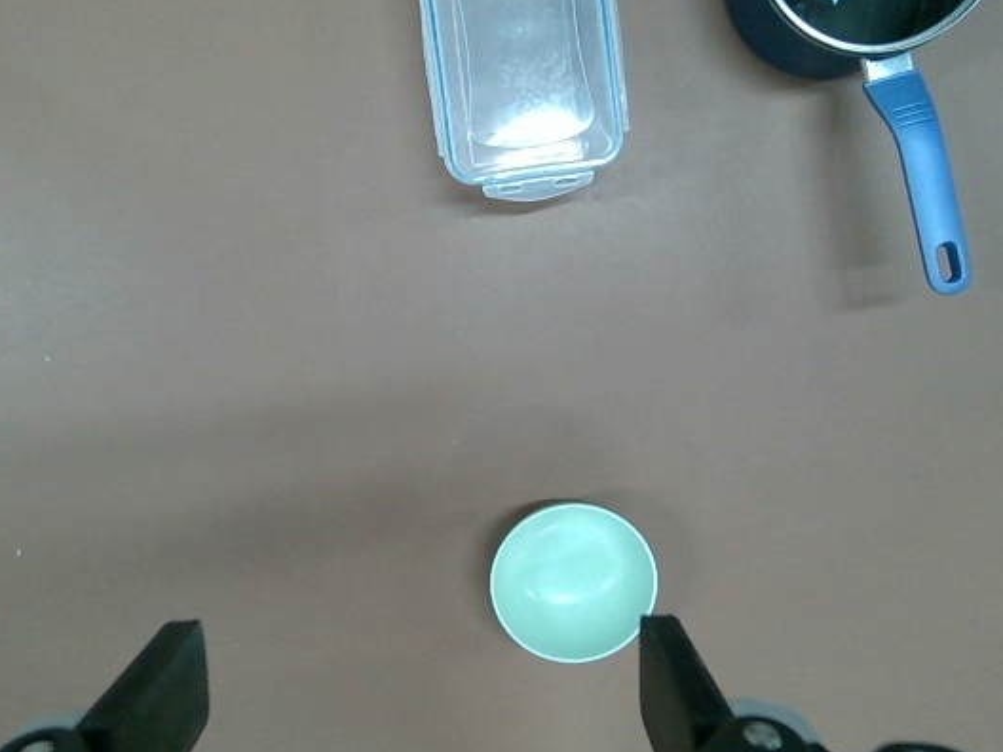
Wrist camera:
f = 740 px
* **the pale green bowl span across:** 138 mm
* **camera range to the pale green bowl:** 639 mm
